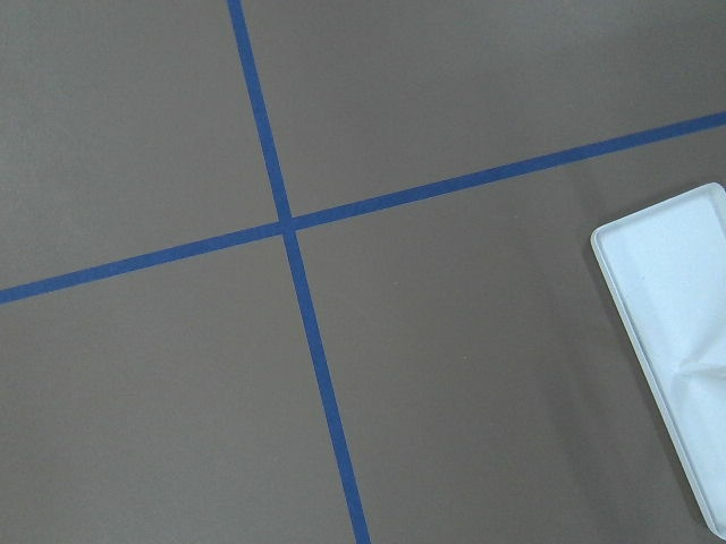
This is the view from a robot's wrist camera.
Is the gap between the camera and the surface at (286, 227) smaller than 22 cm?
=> nope
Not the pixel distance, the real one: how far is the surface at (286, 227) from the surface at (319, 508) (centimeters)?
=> 20.5 cm
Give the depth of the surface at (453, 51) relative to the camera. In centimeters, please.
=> 40.1 cm
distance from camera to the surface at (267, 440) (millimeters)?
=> 380 mm
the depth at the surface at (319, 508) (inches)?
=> 14.9 in
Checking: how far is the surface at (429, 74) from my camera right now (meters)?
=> 0.399 m
